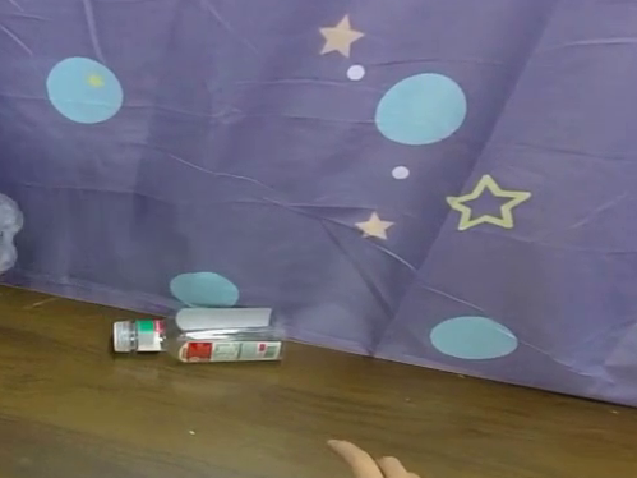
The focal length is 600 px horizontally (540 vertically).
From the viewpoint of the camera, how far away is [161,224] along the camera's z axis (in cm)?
65.6

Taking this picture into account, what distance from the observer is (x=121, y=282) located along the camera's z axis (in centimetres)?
72.4

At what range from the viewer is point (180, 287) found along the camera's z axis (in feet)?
2.384

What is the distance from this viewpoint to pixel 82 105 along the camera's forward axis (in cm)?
53.5

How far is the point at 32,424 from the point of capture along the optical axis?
0.584m

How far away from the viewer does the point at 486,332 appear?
752mm

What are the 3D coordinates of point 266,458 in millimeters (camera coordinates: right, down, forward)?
(-53, 256, 641)

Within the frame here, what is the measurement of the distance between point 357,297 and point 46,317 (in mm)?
386

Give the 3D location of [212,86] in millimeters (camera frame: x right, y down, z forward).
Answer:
(-92, -151, 535)

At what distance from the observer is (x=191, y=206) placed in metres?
0.639

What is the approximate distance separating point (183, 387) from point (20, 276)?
281 mm

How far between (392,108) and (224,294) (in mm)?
304

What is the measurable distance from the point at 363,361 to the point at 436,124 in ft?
1.167

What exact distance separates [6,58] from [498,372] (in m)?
0.676

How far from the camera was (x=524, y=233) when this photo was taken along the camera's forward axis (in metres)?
0.659

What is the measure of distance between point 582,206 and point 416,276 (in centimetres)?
16.0

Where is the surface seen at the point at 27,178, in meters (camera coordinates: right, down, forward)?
(-0.314, -0.077, 0.607)

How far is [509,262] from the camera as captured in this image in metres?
0.683
